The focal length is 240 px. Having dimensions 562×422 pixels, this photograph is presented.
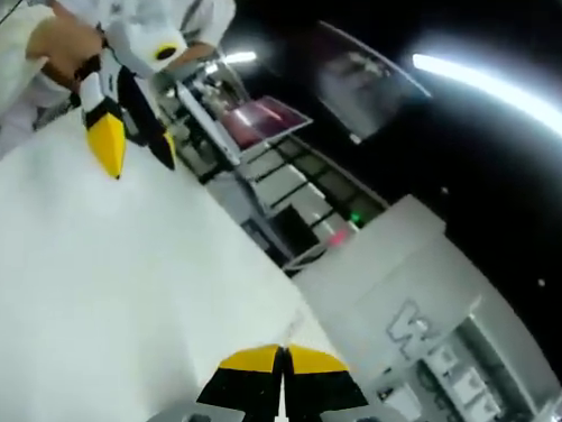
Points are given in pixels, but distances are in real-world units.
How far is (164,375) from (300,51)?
39.42 inches

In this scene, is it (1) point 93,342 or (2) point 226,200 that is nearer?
(1) point 93,342

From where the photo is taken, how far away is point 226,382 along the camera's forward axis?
6.6 centimetres

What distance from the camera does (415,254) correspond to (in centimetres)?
268.5

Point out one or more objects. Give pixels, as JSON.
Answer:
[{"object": "table", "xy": [71, 294]}]

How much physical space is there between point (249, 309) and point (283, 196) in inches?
181.54

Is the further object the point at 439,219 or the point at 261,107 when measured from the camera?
the point at 439,219

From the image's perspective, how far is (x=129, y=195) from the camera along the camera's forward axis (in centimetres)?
27.0

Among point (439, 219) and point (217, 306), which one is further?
point (439, 219)

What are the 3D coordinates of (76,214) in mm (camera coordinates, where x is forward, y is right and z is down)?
(155, -183, -3)

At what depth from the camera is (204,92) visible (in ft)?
13.12

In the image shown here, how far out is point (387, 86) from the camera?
63.5 centimetres

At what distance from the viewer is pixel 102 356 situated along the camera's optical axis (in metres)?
0.10

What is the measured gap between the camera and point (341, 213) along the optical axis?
13.947ft

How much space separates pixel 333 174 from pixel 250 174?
6.782 feet

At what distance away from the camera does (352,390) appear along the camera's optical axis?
6.0 cm

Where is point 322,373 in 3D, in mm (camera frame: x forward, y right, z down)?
(73, 16, 60)

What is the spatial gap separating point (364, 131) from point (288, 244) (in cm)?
268.0
